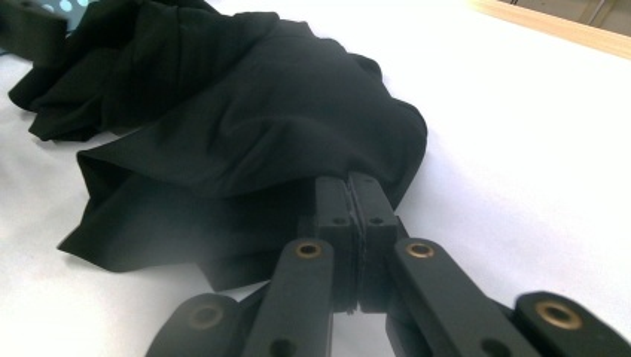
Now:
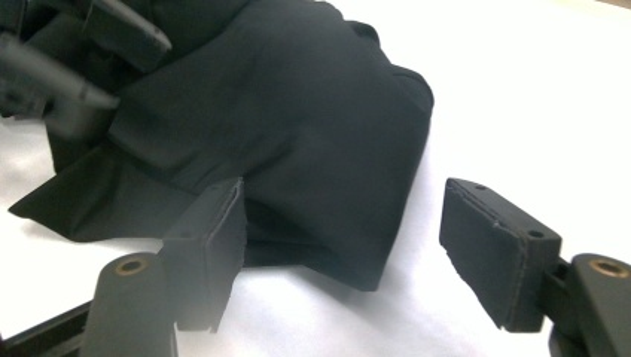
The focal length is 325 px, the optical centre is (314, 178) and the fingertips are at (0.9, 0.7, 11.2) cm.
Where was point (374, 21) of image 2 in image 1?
[374, 56]
